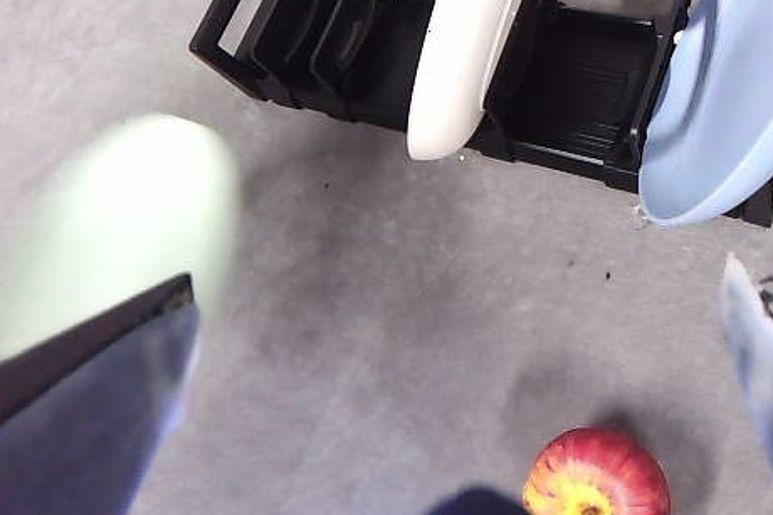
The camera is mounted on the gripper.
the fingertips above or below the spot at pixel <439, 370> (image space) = above
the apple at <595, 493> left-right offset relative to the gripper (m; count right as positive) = 0.012
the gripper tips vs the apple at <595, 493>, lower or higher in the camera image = higher
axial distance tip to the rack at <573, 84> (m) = 0.376
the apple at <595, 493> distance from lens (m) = 0.070
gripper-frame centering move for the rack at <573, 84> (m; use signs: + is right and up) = [0.072, -0.072]
